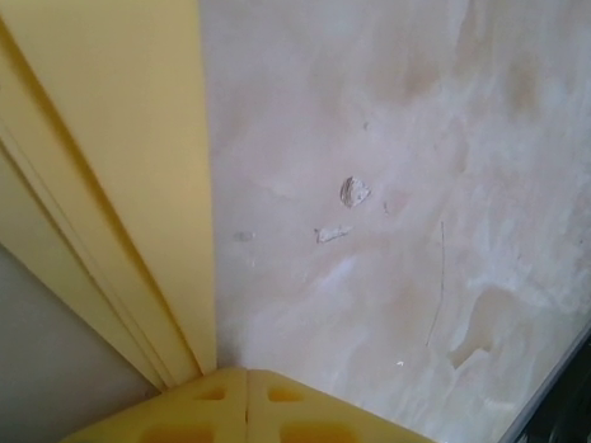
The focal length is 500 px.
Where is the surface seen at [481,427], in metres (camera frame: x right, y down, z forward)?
(0.073, 0.082, 0.207)

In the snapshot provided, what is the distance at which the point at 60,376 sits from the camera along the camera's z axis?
0.068 m

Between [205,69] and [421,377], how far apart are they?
11.8 cm

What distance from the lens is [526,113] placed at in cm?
16.8

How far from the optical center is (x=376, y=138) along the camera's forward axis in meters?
0.110

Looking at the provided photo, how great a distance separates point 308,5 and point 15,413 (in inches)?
3.09

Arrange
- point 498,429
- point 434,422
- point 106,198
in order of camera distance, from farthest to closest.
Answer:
point 498,429 → point 434,422 → point 106,198

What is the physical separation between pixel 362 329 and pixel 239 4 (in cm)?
8.0

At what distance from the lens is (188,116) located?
7.2 centimetres

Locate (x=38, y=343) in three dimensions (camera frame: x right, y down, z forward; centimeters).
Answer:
(-3.5, 1.7, 6.5)

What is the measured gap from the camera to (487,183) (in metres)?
0.157

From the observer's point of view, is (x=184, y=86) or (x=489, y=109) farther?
(x=489, y=109)

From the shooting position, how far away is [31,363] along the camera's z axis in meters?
0.065

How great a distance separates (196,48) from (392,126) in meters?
0.056

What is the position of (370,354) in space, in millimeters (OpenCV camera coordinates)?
(19, 34, 129)

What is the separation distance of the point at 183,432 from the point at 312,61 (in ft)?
0.213

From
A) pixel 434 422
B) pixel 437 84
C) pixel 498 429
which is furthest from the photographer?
pixel 498 429

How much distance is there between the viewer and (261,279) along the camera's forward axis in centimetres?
9.3

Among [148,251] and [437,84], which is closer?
[148,251]

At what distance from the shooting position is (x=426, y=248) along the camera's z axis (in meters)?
0.138

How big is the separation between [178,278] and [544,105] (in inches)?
5.96

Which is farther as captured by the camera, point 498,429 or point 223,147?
point 498,429

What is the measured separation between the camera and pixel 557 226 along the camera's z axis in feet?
0.717
